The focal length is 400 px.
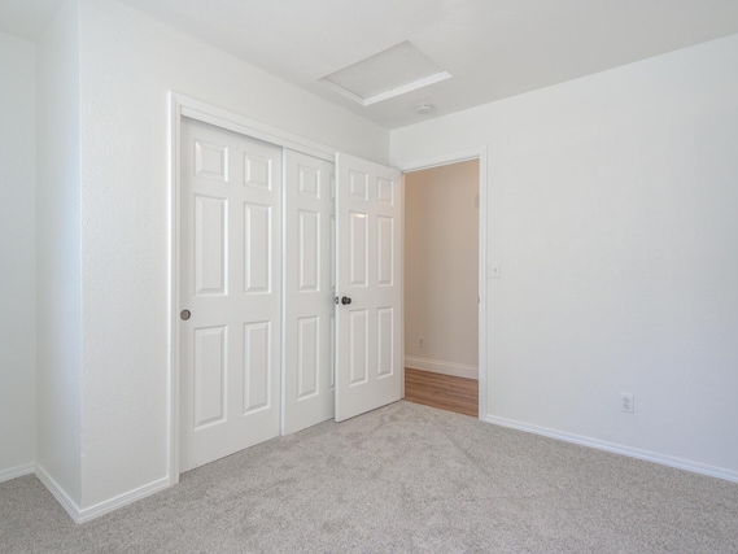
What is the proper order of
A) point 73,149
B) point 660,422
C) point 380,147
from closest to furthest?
point 73,149 < point 660,422 < point 380,147

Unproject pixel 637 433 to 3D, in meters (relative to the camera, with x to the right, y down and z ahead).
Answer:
(1.63, 0.95, 2.49)

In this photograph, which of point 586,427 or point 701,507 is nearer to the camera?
point 701,507

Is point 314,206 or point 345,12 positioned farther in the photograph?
point 314,206

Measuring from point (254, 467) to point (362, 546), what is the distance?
2.93 ft

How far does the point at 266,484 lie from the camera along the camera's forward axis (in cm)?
211

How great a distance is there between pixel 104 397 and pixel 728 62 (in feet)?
12.1

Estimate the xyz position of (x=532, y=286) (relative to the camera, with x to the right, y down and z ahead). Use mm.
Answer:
(1158, 65, 2887)

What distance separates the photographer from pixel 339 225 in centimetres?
297

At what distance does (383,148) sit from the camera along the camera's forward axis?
11.9ft

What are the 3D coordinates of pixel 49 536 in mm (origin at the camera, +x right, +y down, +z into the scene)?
(-1358, 1103, 1691)

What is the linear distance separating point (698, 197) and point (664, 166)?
254 mm

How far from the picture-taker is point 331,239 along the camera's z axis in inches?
121

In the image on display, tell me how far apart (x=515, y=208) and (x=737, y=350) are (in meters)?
1.49

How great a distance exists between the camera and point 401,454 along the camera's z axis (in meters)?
2.48

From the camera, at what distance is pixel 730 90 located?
2252mm

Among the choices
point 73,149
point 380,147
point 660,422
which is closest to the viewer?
point 73,149

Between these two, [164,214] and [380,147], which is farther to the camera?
[380,147]

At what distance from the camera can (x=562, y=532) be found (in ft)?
5.75

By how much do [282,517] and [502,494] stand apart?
3.57ft

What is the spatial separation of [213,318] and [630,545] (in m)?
2.27

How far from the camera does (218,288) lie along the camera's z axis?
2376 mm

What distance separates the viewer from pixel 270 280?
8.69 ft
